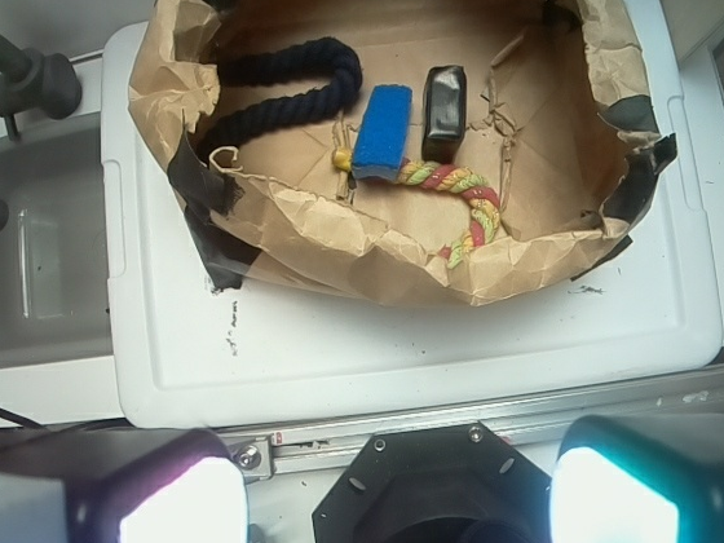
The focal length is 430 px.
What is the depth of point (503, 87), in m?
0.283
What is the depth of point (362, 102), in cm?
28.6
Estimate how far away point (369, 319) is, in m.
0.281
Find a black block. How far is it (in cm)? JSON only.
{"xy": [444, 113], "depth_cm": 25.1}
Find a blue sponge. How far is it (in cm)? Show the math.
Pixel: (380, 127)
Opposite edges: (360, 129), (406, 136)
Size in the image = sqrt((406 - 360)^2 + (136 - 129)^2) = 47 px
Real size ≈ 2.8 cm
Distance from the camera = focal length * real size / size in the image = 430 * 2.8 / 47 = 25.6 cm
